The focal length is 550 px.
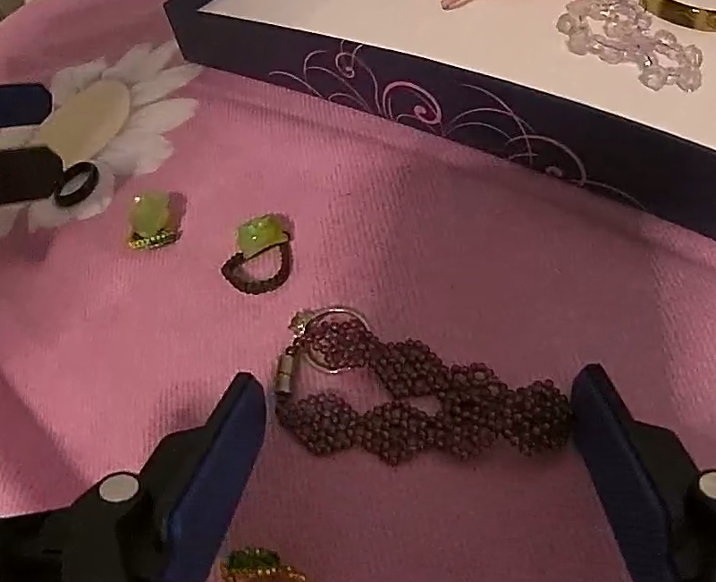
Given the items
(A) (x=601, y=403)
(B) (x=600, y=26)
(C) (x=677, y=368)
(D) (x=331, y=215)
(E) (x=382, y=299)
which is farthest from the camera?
(B) (x=600, y=26)

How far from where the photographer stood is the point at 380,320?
0.143 meters

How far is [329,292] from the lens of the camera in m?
0.151

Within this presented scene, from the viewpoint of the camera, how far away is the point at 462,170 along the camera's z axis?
16.7 cm

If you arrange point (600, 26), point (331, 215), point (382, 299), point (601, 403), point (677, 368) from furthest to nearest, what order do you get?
point (600, 26)
point (331, 215)
point (382, 299)
point (677, 368)
point (601, 403)

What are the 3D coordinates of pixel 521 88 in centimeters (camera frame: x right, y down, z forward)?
(4.4, -5.5, 13.8)

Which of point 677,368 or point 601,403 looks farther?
point 677,368

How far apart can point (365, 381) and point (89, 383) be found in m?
0.084

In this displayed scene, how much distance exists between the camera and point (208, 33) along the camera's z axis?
0.703 feet

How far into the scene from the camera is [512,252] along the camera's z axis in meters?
0.146

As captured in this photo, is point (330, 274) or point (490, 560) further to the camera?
point (330, 274)

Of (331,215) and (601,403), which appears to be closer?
(601,403)

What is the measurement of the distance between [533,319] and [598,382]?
3.4 cm

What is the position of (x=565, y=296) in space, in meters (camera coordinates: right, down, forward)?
(0.053, 0.002, 0.135)

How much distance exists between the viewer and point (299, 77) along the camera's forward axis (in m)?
0.200

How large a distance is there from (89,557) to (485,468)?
3.30 inches

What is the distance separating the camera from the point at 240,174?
0.611ft

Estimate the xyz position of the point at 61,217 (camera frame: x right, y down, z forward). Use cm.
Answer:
(-12.0, -2.6, 19.5)

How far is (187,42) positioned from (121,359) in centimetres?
15.9

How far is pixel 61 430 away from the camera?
14.1 centimetres

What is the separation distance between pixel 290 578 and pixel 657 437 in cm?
8.1

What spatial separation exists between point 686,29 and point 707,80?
0.039 m

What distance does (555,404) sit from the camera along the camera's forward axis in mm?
118
